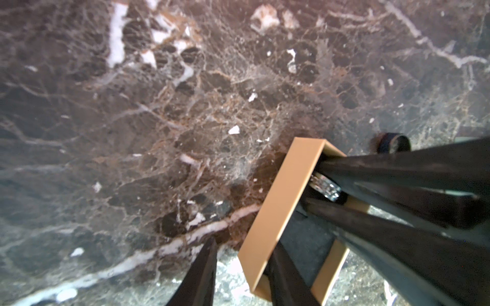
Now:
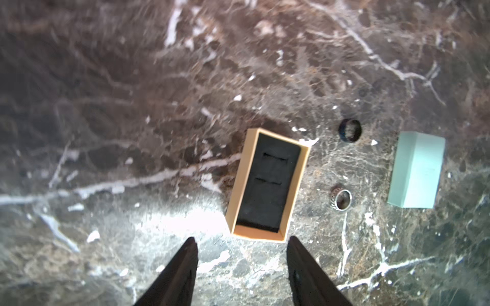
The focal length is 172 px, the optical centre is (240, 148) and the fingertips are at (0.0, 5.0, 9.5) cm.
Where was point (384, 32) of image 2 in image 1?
[436, 2]
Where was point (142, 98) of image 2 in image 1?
[82, 157]
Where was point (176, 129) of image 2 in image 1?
[145, 192]
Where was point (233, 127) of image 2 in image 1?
[232, 173]
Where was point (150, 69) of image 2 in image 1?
[90, 109]
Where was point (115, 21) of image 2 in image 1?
[14, 36]
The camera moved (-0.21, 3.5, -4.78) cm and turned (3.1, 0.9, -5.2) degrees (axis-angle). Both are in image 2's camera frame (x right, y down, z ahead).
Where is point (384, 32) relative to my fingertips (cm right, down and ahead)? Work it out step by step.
In image 1: (436, 2)
Lens distortion: small
Without the rotation = (436, 2) rotated by (-3.1, -0.9, 5.2) degrees = (434, 36)
Parallax in x = 434 - 384 = 50 px
Pixels from centre = 434 - 240 = 194 px
Depth = (focal length * move right - pixels from centre * move ahead) / parallax = (172 * (-0.21) - 194 * (-4.78)) / 50 = (-36.12 - (-927.32)) / 50 = 891.2 / 50 = 17.8 cm
Right of the camera: about 15.0 cm
Down from the camera: about -11.4 cm
Offset = (right, down, depth) - fingertips = (15.0, -11.4, 17.8) - (0.0, 5.0, 9.5) = (15.0, -16.4, 8.3) cm
Between the fingers? no
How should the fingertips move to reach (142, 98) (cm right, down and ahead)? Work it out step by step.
In image 1: (82, 157)
Lens distortion: small
Without the rotation = (82, 157) rotated by (-3.1, -0.9, 5.2) degrees = (76, 152)
Parallax in x = 76 - 142 = -66 px
Pixels from centre = 76 - 240 = -164 px
Depth = (focal length * move right - pixels from centre * move ahead) / parallax = (172 * (-0.21) - (-164) * (-4.78)) / (-66) = (-36.12 - 783.92) / (-66) = -820.04 / (-66) = 12.4 cm
Right of the camera: about -7.1 cm
Down from the camera: about -3.4 cm
Offset = (right, down, depth) - fingertips = (-7.1, -3.4, 12.4) - (0.0, 5.0, 9.5) = (-7.1, -8.4, 2.9) cm
Between the fingers? no
